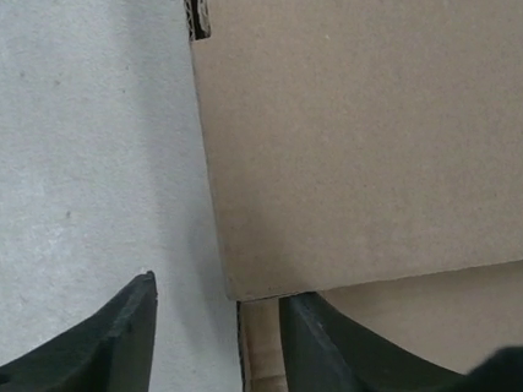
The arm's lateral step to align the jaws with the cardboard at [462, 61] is 54 millimetres right.
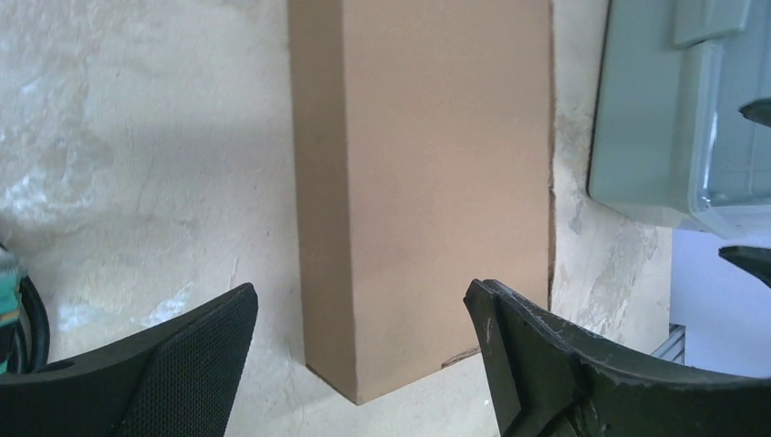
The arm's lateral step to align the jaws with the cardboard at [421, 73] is 25 millimetres right.
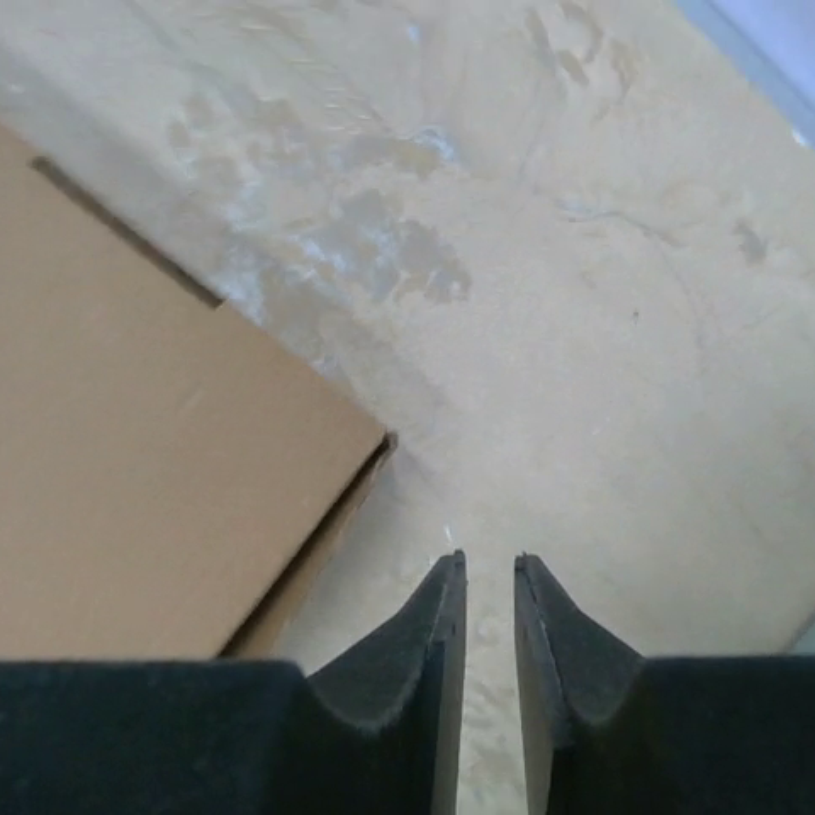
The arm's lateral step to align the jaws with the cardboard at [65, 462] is 113 millimetres left.
